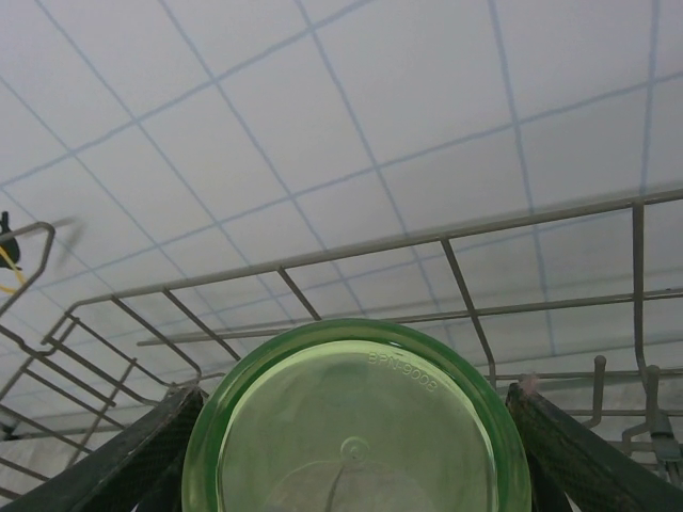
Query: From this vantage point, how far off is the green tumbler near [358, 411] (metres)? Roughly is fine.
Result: 0.09 m
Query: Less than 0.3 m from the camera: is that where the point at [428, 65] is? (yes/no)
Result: yes
